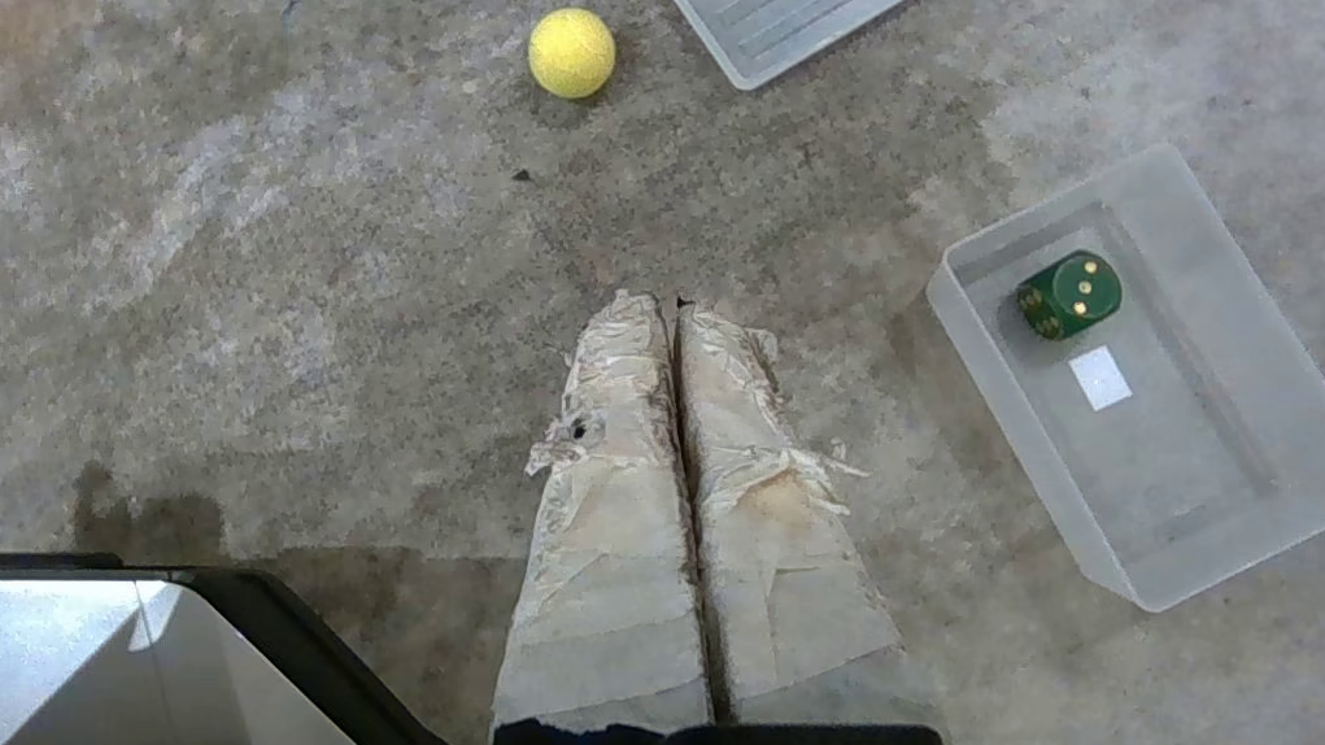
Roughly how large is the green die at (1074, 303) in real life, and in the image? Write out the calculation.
Physical size ~ 4.9 cm
Endpoints: (1053, 264), (1088, 327)
Size in the image = sqrt((1088 - 1053)**2 + (327 - 264)**2) = 72 px
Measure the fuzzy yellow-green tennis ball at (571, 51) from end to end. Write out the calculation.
Physical size ~ 6.4 cm
Endpoints: (571, 8), (571, 97)
Size in the image = 97 - 8 = 89 px
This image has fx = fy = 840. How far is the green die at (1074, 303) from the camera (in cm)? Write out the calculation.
Distance = focal length * physical size / size in the image = 840 * 4.9 / 72 = 57.2 cm
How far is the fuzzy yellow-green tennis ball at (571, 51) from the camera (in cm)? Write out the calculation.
Distance = focal length * physical size / size in the image = 840 * 6.4 / 89 = 60.4 cm
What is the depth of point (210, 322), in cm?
66.4
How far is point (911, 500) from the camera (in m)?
0.610
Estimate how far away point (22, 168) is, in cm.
69.4
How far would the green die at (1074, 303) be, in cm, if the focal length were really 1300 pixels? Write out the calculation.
Distance = focal length * physical size / size in the image = 1300 * 4.9 / 72 = 88.5 cm
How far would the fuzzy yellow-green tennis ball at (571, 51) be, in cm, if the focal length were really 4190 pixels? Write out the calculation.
Distance = focal length * physical size / size in the image = 4190 * 6.4 / 89 = 301.3 cm
